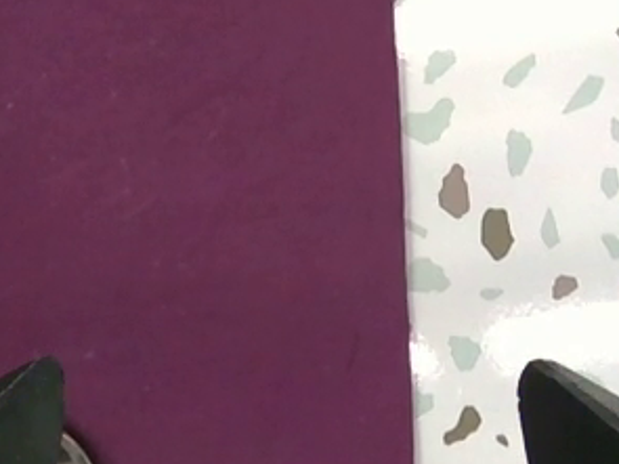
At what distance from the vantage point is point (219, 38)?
32.8 centimetres

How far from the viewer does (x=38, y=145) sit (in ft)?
1.123

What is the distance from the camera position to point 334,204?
13.08 inches

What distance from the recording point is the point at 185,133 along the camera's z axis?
0.335 m

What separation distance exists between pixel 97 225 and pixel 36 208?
27 mm

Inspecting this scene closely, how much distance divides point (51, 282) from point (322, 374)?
0.398ft

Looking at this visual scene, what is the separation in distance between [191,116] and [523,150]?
131 millimetres

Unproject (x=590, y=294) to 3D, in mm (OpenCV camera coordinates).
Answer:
(111, 25, 327)

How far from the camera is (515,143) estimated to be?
323mm

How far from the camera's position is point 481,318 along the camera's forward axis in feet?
1.093

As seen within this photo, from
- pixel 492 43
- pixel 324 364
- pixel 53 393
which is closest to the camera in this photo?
pixel 53 393

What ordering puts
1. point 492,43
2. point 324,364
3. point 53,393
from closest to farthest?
1. point 53,393
2. point 492,43
3. point 324,364

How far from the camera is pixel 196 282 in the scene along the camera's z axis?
1.123ft

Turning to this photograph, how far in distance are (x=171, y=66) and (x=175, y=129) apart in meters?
0.025

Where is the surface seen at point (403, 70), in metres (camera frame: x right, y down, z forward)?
(0.036, -0.062, 0.324)

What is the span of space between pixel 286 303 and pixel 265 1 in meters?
0.120

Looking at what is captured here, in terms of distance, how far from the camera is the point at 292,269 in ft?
1.107

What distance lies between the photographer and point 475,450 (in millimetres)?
341

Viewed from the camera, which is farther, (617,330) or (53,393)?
(617,330)

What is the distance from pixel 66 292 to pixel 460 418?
0.572ft

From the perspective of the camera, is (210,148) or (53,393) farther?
(210,148)

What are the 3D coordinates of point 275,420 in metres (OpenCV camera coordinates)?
(-0.014, 0.080, 0.346)
